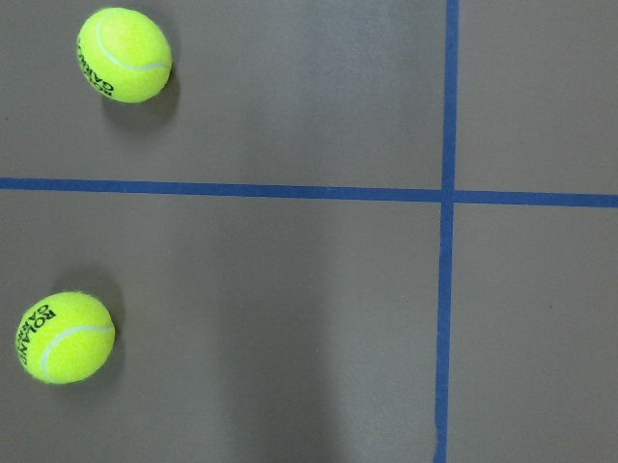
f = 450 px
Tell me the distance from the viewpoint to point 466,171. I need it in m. 0.358
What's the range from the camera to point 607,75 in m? 0.350
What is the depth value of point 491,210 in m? 0.357
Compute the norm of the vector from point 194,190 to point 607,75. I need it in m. 0.345
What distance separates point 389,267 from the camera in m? 0.363
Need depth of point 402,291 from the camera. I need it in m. 0.362
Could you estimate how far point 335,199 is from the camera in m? 0.367
